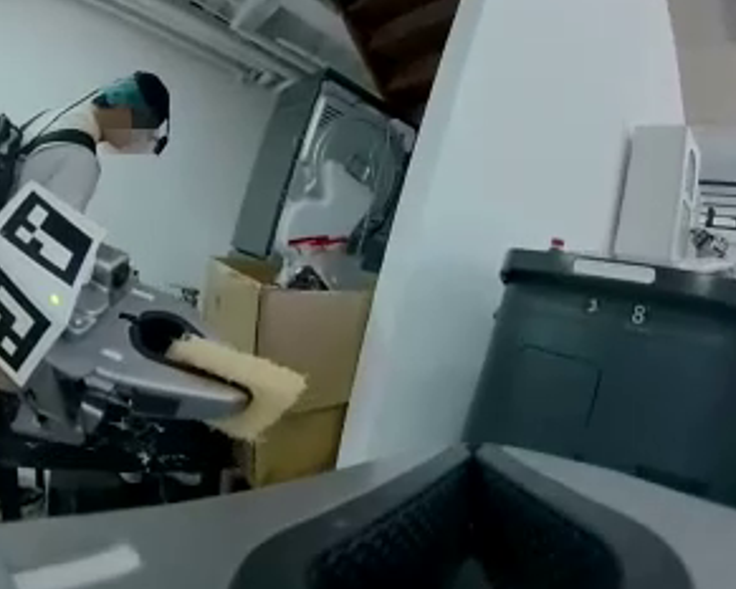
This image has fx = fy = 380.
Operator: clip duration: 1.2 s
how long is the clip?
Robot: the clip is 1.2 s long.
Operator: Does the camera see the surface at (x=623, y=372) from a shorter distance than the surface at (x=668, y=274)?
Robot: no
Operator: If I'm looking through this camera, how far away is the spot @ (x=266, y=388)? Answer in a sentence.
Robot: Along the camera's viewing axis, the spot @ (x=266, y=388) is 10.8 inches out.
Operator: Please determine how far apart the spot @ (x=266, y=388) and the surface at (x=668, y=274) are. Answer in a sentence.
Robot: The vector from the spot @ (x=266, y=388) to the surface at (x=668, y=274) has a length of 19.9 inches.
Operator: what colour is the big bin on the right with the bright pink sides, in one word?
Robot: dark
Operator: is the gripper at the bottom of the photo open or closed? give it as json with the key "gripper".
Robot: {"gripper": "closed"}
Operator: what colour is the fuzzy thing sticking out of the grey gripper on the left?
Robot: it's a pale yellow or cream colour.
